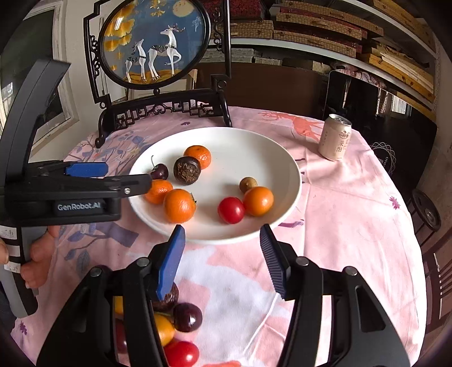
Operator: Splitting the image with a vertical line between the pale drink can seen at (336, 131) and the red tomato seen at (231, 209), is the red tomato seen at (231, 209) in the left or right part?
Robot: left
Operator: To tow the pale drink can seen at (336, 131) over to the orange seen at (258, 199), which way should the robot drag it, right or left?
Robot: left
